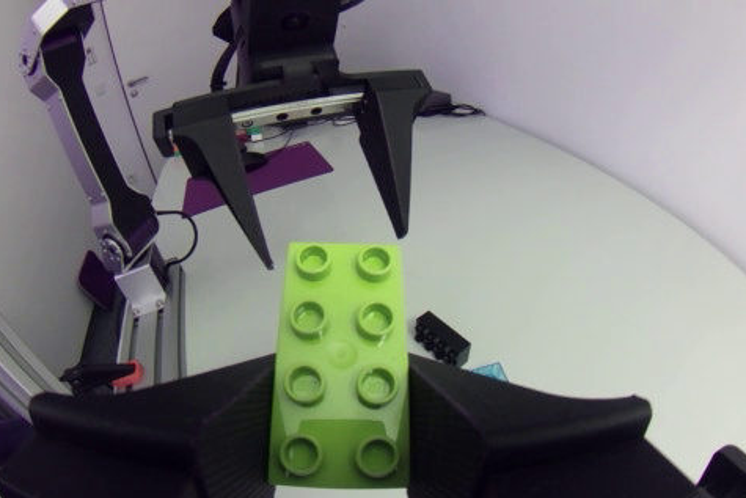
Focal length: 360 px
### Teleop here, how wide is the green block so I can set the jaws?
Approx. 1.3 inches

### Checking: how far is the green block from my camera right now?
Approx. 3.3 inches

